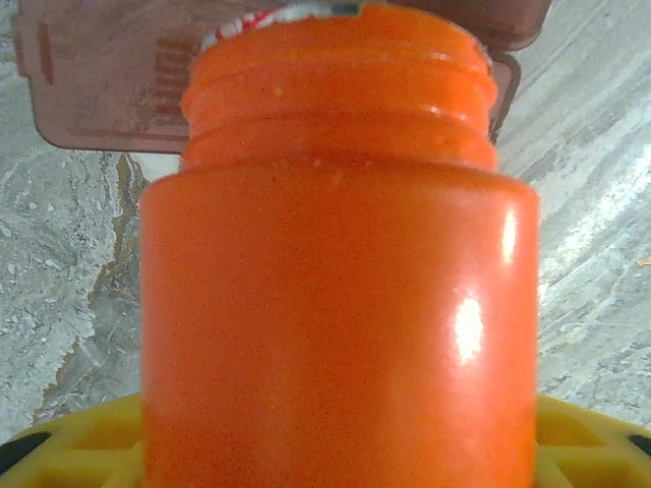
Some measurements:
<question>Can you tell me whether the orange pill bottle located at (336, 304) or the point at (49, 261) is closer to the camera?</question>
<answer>The orange pill bottle located at (336, 304)</answer>
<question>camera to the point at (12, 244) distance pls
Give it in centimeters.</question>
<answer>~13.9 cm</answer>
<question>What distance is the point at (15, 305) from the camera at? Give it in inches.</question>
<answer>~6.0 in</answer>
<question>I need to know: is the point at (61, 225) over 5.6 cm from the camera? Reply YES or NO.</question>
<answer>YES</answer>
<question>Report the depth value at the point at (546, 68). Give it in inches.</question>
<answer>~3.3 in</answer>
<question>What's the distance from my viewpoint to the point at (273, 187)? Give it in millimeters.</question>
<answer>~47 mm</answer>
